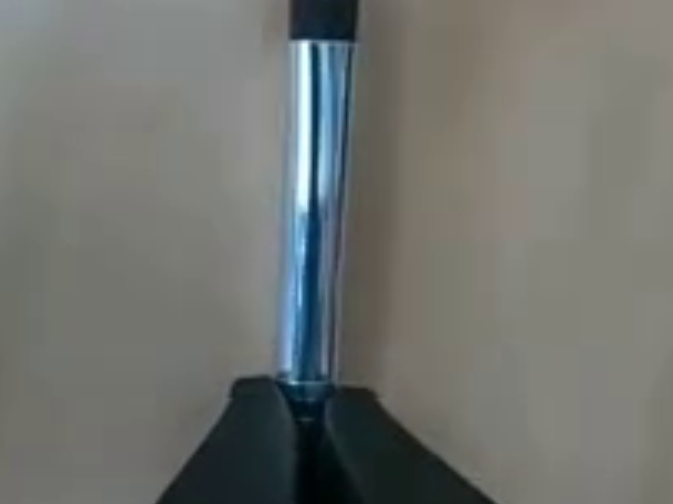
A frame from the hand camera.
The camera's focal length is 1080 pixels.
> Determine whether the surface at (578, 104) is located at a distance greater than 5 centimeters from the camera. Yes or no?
Yes
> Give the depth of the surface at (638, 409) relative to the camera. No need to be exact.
11 centimeters
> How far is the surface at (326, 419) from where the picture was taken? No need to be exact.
10 centimeters
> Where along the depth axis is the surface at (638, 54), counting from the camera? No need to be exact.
10 centimeters
